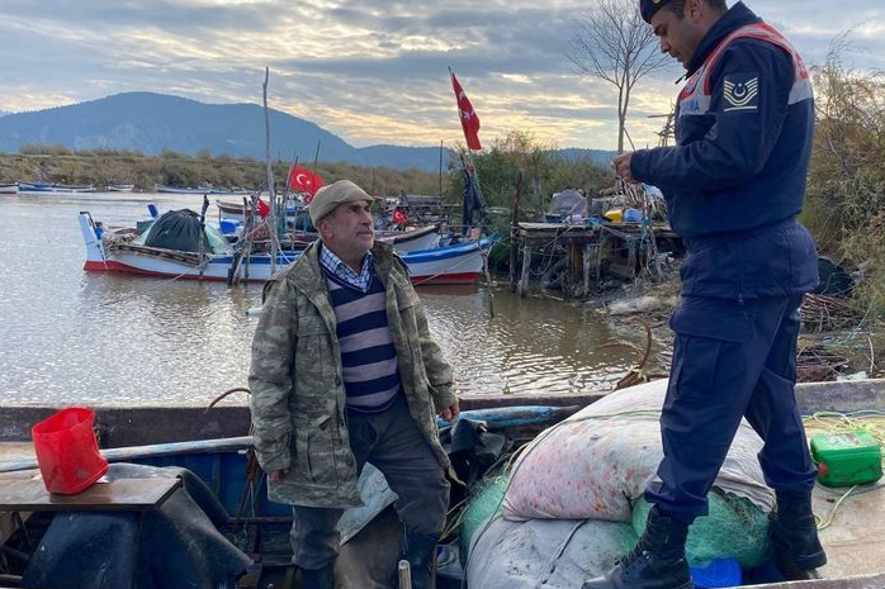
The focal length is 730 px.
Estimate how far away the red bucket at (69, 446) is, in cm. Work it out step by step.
Endpoints: (58, 410), (79, 493)
Physical size ≈ 31.8 cm
Apparent size = √((79 - 58)² + (493 - 410)²) = 86 px
Distance from the camera = focal length · physical size / apparent size = 730 · 31.8 / 86 = 269.9 cm
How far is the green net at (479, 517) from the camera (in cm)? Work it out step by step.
Endpoints: (504, 474), (462, 552)
Physical size ≈ 41.6 cm
Apparent size = √((504 - 462)² + (552 - 474)²) = 89 px
Distance from the camera = focal length · physical size / apparent size = 730 · 41.6 / 89 = 341.2 cm
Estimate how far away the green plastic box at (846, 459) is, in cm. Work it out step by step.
Endpoints: (812, 457), (883, 457)
Physical size ≈ 31.5 cm
Apparent size = 883 - 812 = 71 px
Distance from the camera = focal length · physical size / apparent size = 730 · 31.5 / 71 = 323.9 cm
